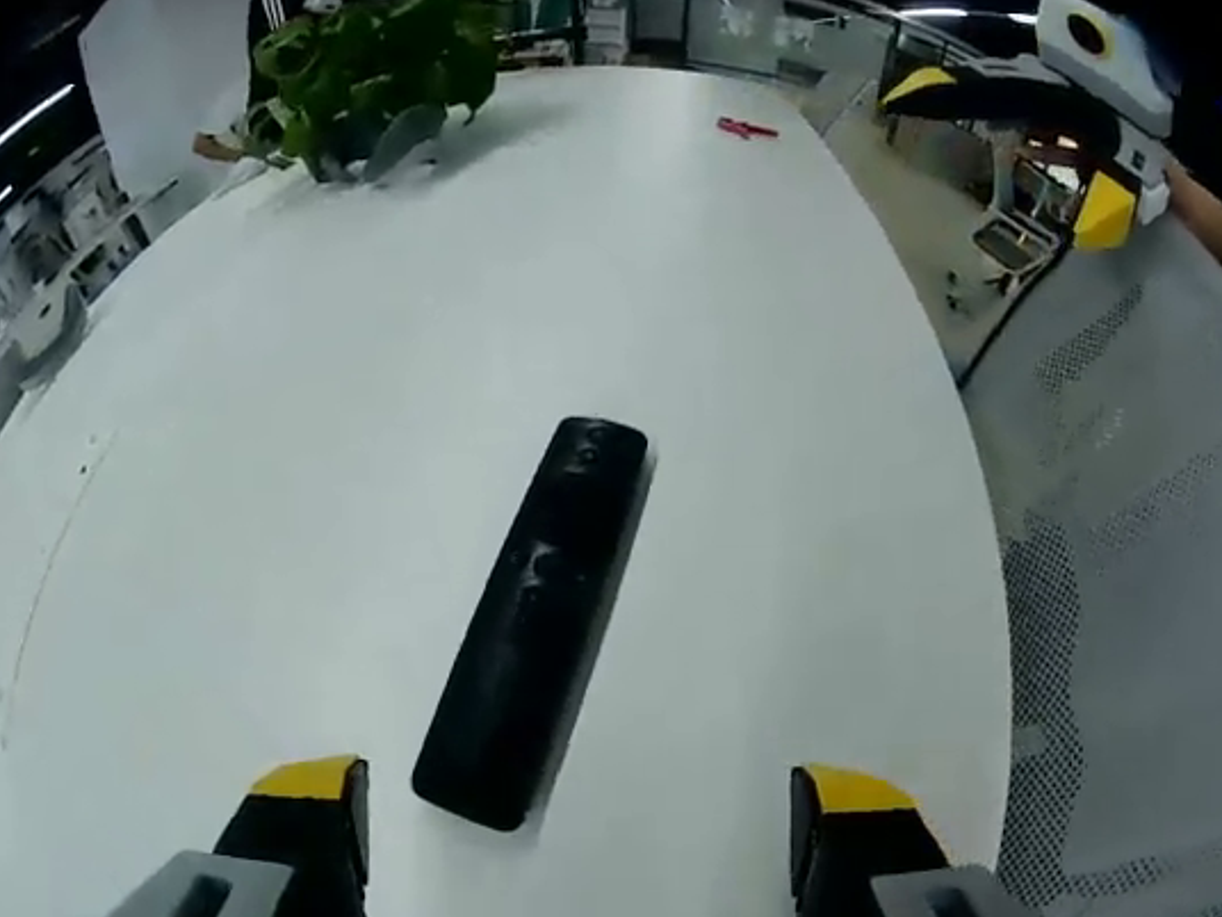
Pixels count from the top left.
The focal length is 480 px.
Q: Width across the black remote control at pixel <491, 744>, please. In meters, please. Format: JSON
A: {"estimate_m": 0.037}
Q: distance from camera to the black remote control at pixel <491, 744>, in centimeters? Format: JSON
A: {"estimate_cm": 13.3}
